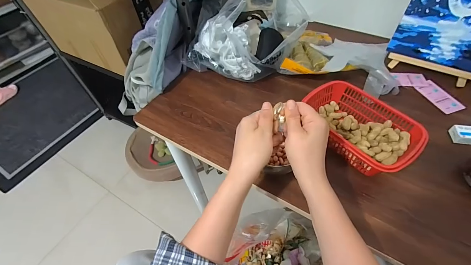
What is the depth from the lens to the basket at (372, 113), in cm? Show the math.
Edges: (304, 97), (412, 162)
True size parallel to the image plane: about 24.0 cm
Apparent size = sqrt((412 - 304)^2 + (162 - 97)^2) = 126 px
Focal length: about 230 px
Depth = focal length * true size / apparent size = 230 * 24.0 / 126 = 43.8 cm
